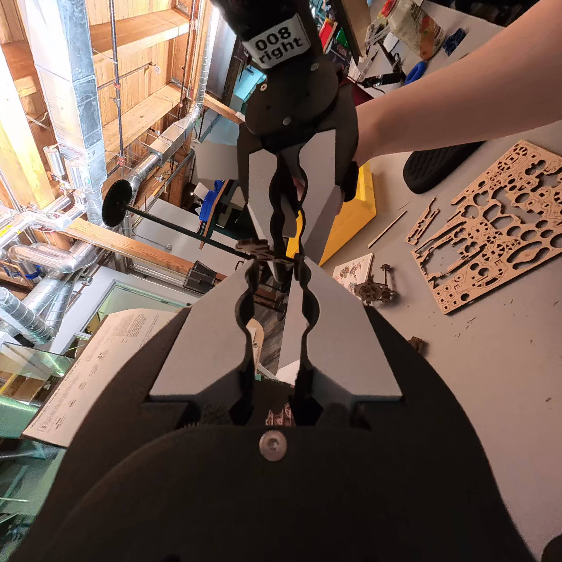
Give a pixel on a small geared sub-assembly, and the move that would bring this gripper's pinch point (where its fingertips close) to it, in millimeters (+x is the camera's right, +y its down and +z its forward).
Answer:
[372, 290], offset (155, 30, 245)

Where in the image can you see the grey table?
(459,393)

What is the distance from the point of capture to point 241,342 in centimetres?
7.9

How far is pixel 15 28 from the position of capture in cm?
217.9

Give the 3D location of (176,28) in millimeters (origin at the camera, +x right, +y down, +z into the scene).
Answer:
(-1773, -4269, 3983)

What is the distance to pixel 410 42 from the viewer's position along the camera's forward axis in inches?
25.39

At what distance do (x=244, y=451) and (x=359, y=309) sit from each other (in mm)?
63

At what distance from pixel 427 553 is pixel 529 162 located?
1.337 ft

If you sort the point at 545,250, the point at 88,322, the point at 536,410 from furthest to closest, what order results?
the point at 88,322, the point at 545,250, the point at 536,410

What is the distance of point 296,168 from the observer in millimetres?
196

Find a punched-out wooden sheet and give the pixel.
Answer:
(501, 228)

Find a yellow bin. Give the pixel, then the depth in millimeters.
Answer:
(349, 219), 560 millimeters

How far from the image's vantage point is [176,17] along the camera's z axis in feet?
13.767

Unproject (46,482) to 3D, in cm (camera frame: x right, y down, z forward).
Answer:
(-386.3, 331.8, 388.7)

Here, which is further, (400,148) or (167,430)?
(400,148)

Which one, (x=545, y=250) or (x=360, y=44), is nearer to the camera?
(x=545, y=250)

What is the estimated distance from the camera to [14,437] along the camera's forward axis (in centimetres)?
363.0

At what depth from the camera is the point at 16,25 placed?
2.171 meters

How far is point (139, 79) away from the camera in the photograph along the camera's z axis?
4.228 meters

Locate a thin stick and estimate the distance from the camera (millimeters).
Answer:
[386, 229], 486 millimeters

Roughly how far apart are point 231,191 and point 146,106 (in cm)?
358.0

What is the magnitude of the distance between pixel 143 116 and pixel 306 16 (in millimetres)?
5725
